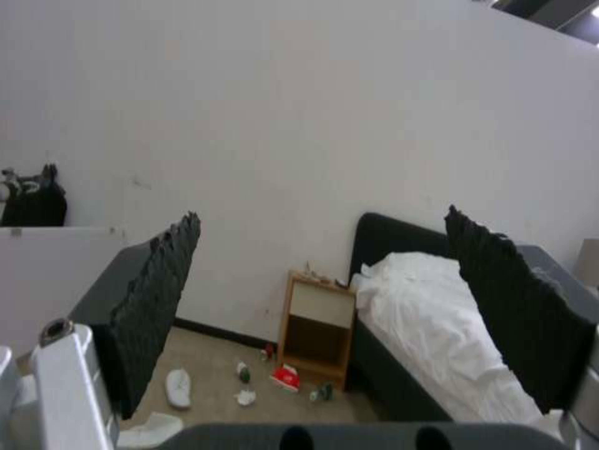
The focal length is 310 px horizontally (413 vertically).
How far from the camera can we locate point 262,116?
2040 mm

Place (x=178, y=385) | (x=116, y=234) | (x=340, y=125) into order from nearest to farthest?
(x=178, y=385), (x=116, y=234), (x=340, y=125)

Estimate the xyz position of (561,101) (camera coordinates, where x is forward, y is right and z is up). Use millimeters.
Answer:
(2179, 1879, 660)

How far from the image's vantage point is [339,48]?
2047mm

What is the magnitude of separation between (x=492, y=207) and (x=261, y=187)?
167.2 cm

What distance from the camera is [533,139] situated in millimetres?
2188

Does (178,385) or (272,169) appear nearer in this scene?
(178,385)

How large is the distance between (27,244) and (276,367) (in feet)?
4.075

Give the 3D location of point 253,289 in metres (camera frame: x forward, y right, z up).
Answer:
(2.050, -0.319, -0.331)

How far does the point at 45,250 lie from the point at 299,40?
1.645 m

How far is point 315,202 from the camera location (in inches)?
82.21

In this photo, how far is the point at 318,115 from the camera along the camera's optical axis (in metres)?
2.067

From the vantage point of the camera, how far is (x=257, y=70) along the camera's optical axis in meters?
2.017

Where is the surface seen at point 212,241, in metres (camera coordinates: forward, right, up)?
(2.032, -0.588, -0.087)

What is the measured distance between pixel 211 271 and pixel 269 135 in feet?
2.576

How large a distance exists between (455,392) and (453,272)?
3.402 feet

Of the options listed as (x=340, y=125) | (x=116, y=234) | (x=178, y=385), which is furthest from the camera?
(x=340, y=125)

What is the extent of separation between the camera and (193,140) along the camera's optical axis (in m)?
2.011

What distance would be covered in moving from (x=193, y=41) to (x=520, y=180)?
2.399 metres

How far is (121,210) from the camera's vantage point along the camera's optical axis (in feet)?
6.470

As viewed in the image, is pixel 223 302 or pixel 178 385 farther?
pixel 223 302

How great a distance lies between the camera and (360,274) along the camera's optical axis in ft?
6.800

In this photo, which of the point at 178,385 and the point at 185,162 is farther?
the point at 185,162
